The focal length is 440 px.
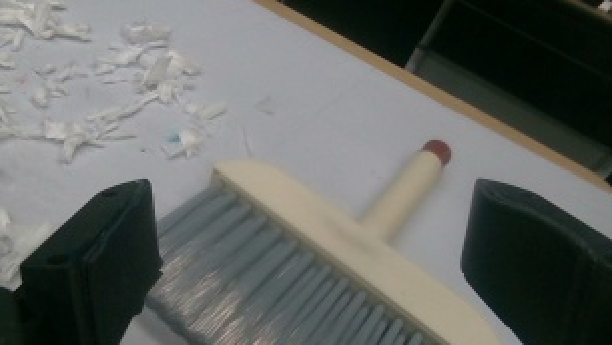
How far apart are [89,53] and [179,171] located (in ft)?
0.419

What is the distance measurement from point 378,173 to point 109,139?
177 millimetres

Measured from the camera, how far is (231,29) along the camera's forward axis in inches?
16.19

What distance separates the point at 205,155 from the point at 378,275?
12.1cm

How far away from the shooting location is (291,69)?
1.279ft

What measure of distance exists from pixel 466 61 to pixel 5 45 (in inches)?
61.20

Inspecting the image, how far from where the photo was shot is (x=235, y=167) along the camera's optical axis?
0.749ft

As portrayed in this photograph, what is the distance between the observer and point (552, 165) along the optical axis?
433mm

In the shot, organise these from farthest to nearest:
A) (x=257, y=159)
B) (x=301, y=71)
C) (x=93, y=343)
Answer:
(x=301, y=71) → (x=257, y=159) → (x=93, y=343)

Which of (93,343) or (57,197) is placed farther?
(57,197)

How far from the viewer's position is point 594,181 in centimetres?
47.4

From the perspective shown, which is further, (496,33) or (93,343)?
(496,33)

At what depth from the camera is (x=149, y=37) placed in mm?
338

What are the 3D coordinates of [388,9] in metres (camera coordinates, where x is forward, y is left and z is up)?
(1.674, -0.302, 0.608)

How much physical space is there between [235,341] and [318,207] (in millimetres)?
87

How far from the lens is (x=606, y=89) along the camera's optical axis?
1406 millimetres

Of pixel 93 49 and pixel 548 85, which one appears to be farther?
pixel 548 85

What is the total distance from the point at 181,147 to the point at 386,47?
1.585 m

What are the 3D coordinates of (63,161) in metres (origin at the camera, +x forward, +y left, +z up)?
(0.211, 0.122, 0.006)

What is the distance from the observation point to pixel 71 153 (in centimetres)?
21.5

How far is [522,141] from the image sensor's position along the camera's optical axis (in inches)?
19.88

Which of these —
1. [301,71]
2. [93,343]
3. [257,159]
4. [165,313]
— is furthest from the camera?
[301,71]

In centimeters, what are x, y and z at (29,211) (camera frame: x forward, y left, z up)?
(18.2, 12.1, -1.7)
